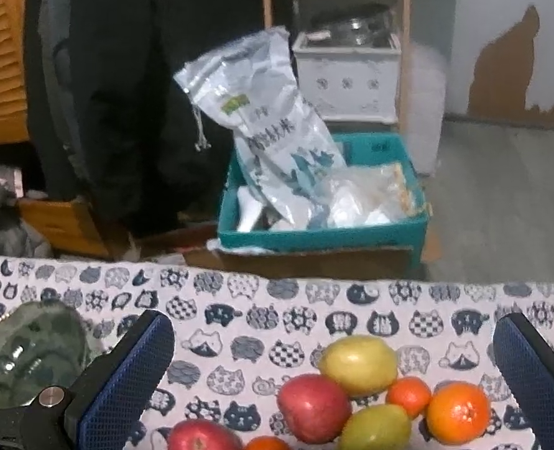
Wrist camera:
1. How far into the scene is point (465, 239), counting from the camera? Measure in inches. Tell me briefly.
About 40.1 inches from the camera.
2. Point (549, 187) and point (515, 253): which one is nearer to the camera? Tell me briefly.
That's point (515, 253).
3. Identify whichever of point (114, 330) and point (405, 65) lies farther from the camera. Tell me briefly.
Probably point (405, 65).
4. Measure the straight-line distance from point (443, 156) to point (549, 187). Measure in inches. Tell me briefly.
Around 17.2 inches, point to point.
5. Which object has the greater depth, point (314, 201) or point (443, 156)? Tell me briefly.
Probably point (443, 156).
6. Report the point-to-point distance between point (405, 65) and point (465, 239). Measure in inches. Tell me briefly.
About 22.4 inches.
